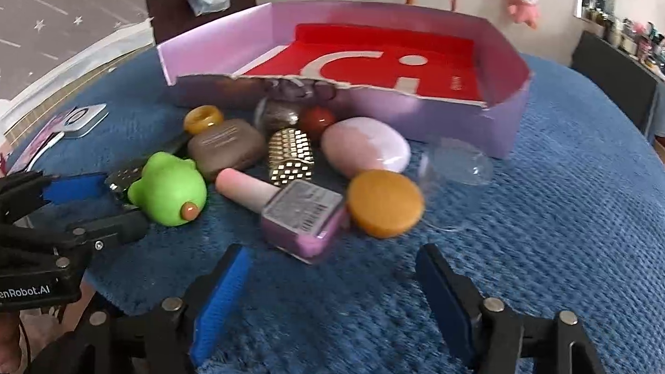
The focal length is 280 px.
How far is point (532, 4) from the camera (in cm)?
89.7
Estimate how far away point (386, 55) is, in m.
0.337
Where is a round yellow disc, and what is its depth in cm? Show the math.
Pixel: (385, 204)
Edge pixels: (347, 204), (424, 204)
Apparent size = 424 − 347 = 77 px
Physical size ≈ 3.8 cm
Depth = focal length × physical size / apparent size = 280 × 3.8 / 77 = 13.8 cm
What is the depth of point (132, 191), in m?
0.132
